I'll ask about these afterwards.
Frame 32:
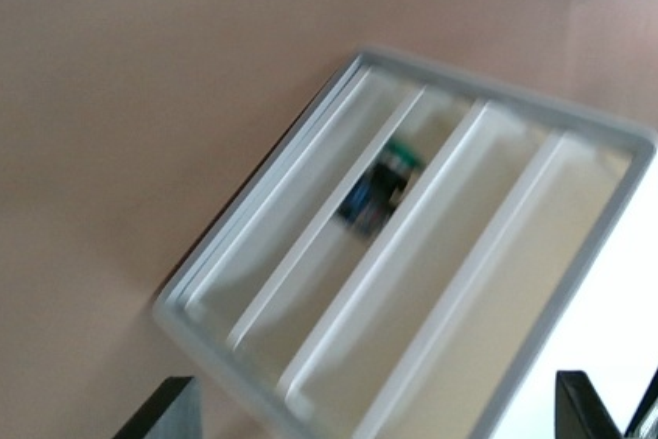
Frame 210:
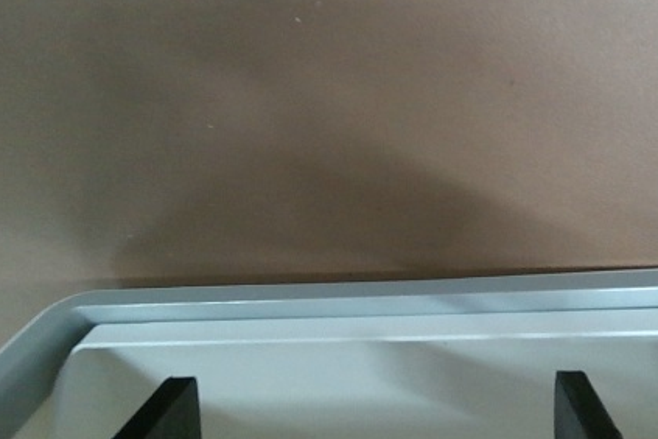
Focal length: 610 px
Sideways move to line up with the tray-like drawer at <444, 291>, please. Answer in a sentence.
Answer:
The TCP must translate sideways to align with the tray-like drawer at <444, 291>, by 0.02 meters to the right.
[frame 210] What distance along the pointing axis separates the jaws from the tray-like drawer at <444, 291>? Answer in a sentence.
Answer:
Only counting the approach direction, the tray-like drawer at <444, 291> is forward of the fingertip plane by 0.05 meters.
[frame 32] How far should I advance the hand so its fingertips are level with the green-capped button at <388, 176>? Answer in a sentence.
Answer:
The along-axis distance from the fingertips to the green-capped button at <388, 176> works out to 0.32 meters.
